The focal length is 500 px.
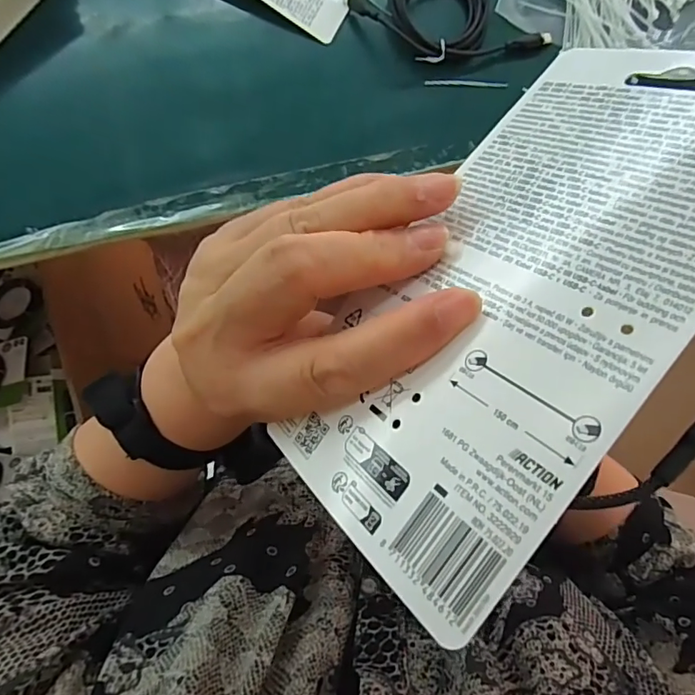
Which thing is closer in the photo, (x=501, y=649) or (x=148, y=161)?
(x=501, y=649)

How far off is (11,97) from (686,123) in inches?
18.30

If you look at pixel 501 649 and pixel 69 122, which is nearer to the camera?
pixel 501 649

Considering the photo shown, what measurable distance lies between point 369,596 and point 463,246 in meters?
0.178

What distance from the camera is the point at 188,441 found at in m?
0.255

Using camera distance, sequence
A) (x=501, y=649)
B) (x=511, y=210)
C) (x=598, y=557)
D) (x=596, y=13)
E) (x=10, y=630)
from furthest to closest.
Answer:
(x=596, y=13) > (x=598, y=557) > (x=10, y=630) > (x=501, y=649) > (x=511, y=210)

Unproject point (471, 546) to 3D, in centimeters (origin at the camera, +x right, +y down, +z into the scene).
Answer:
(3.0, 4.7, 11.3)

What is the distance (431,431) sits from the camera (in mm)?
132

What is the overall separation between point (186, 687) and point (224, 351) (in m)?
0.133

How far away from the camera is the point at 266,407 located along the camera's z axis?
6.19 inches

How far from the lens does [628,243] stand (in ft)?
0.408

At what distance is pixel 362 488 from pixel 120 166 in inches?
14.28

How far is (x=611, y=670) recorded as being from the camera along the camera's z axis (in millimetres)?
212

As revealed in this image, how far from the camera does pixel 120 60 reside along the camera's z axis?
1.337 feet

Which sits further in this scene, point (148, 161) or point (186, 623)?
point (148, 161)

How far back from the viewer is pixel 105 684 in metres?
0.208

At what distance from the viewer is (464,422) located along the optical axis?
12.7 cm

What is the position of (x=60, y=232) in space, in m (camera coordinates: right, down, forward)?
(-0.206, -0.084, 0.399)

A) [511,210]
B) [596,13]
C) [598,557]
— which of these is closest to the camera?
[511,210]

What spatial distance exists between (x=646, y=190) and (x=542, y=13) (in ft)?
1.210

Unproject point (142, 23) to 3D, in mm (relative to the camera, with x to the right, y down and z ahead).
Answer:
(-151, -246, 408)

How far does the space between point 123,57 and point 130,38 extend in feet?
0.049

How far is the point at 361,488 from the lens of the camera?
138mm
